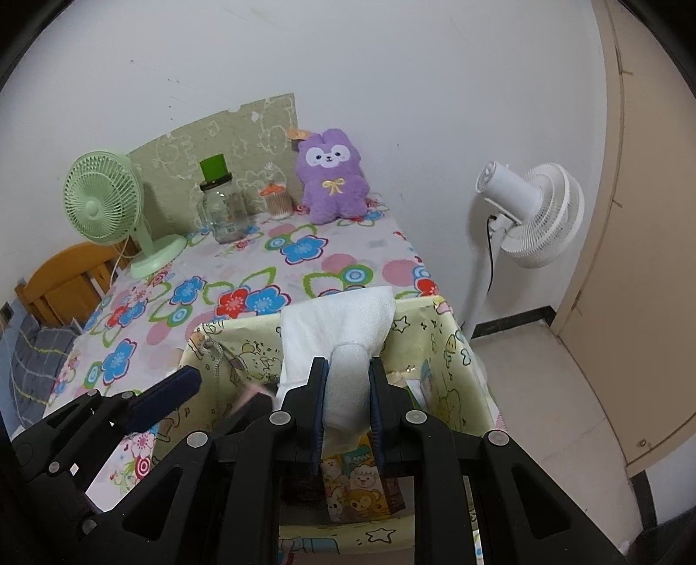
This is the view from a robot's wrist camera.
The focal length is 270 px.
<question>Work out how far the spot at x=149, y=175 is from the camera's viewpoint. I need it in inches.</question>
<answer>21in</answer>
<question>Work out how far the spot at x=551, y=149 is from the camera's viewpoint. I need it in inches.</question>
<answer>24in</answer>
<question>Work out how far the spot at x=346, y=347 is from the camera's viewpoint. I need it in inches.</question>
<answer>5in</answer>
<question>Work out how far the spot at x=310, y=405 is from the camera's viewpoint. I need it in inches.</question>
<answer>3in</answer>
